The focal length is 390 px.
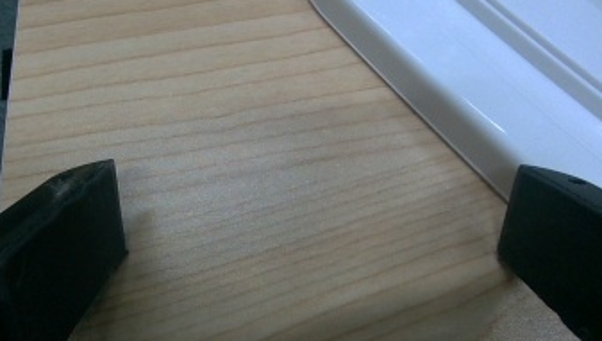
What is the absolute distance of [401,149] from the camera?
11.4 centimetres

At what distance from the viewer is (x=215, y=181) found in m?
0.107

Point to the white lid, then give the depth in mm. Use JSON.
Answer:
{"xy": [468, 58], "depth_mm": 114}

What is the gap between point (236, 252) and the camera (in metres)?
0.099

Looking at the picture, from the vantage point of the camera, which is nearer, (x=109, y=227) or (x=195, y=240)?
(x=109, y=227)

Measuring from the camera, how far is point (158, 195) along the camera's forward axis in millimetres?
104

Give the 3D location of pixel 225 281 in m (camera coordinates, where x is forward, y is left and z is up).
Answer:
(0.096, 0.019, -0.028)

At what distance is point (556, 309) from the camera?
77 mm

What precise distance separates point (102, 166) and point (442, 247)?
0.084 metres

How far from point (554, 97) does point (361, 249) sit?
7.4 cm

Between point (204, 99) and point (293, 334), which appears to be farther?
point (204, 99)

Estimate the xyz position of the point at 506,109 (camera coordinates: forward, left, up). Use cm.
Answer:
(10.7, -5.5, 1.6)

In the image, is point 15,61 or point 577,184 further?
point 15,61

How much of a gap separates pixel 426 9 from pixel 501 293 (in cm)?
8.4

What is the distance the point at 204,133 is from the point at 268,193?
1.06 inches

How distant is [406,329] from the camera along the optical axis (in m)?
0.095

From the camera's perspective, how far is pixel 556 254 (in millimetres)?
76

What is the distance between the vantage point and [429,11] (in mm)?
122
